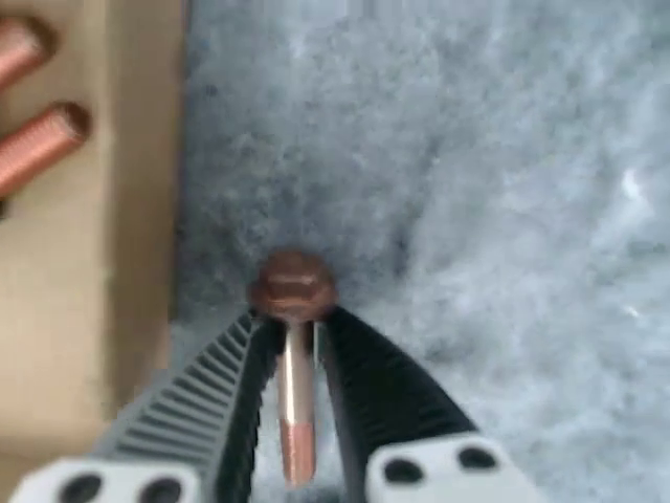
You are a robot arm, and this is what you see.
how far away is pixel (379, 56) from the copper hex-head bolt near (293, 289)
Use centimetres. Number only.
5.2

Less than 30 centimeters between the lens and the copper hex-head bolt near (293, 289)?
Yes

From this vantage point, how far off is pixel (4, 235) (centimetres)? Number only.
11.0

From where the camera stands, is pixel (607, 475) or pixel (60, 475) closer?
pixel (60, 475)

